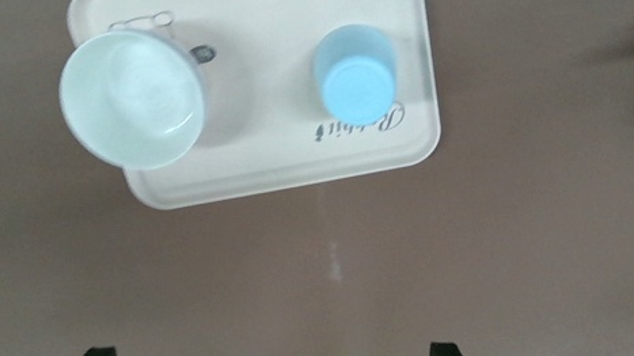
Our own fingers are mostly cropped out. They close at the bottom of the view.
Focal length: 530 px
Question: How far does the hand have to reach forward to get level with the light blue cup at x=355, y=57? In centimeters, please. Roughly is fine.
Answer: about 24 cm

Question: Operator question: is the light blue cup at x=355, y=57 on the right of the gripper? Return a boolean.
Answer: true

